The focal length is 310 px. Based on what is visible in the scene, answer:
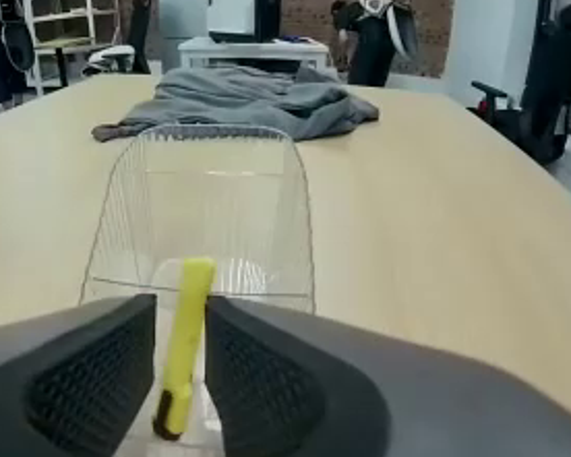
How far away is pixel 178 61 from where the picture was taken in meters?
2.930

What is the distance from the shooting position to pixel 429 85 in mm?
3610

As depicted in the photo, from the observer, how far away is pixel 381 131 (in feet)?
1.793

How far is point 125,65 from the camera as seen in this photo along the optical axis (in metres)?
2.259

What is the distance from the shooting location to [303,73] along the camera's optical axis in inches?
27.35

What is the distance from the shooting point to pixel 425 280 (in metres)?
0.278

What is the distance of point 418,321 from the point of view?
244 mm

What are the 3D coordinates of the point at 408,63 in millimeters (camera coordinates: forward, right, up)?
(3455, 1561, 1834)

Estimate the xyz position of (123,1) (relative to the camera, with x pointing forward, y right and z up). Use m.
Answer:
(2.922, -1.946, 2.910)

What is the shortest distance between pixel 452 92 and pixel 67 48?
14.487 feet

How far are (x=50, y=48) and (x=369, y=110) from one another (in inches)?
144.54

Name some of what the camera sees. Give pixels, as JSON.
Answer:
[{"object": "utility knife", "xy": [189, 288]}, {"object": "box", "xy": [205, 211]}]

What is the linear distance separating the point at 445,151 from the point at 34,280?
0.572m

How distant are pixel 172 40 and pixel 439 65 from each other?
10.312 ft

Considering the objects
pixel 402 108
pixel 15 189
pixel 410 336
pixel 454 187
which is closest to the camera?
pixel 410 336

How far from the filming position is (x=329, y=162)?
17.03 inches

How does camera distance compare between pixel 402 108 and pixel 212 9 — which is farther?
pixel 212 9

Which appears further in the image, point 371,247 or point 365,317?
point 371,247
